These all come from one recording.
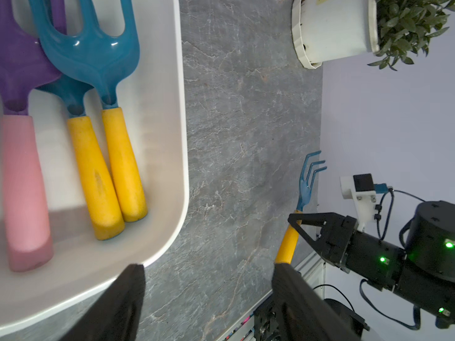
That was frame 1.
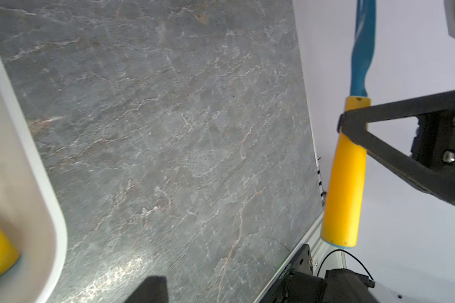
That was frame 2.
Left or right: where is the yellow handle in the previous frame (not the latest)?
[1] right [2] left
2
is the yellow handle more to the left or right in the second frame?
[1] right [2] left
1
